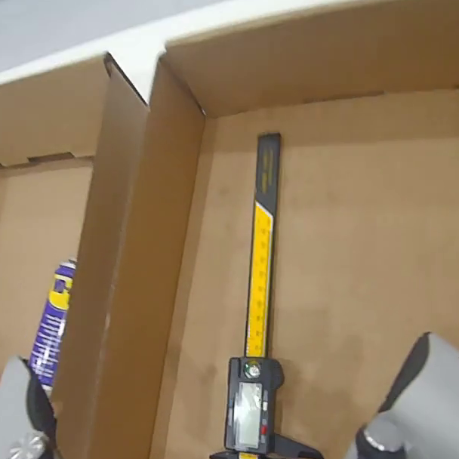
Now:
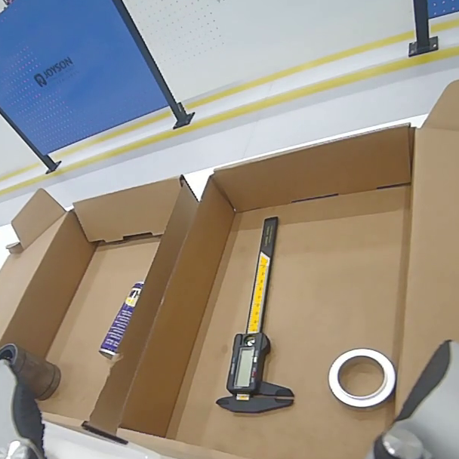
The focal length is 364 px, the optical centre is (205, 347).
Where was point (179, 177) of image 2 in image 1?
[103, 57]
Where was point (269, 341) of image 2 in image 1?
[283, 371]
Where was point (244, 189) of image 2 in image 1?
[219, 79]
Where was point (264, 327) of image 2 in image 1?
[272, 342]
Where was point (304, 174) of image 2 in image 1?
[333, 54]
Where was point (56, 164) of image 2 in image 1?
out of view
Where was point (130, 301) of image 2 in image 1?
[57, 298]
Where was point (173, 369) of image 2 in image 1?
[140, 408]
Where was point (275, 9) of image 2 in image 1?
out of view
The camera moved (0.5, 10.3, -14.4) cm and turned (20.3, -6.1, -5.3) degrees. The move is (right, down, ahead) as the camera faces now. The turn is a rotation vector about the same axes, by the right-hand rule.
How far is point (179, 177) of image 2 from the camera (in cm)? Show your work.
In image 1: (103, 57)
Lens distortion: too large to triangulate
Depth by eye ≈ 44.2 cm
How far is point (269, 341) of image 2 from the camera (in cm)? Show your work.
In image 1: (283, 371)
Lens distortion: small
With the camera's turn undone = (283, 371) rotated by (-20.3, 6.1, 5.3) degrees = (326, 523)
Disparity in y = 523 - 341 = 182 px
Pixels from centre = 523 - 347 = 176 px
Depth = (focal length · move down - pixels from centre · move ahead) / disparity = (364 · 10.3 - 176 · (-14.4)) / 182 = (3749.2 - (-2534.4)) / 182 = 6283.6 / 182 = 34.5 cm
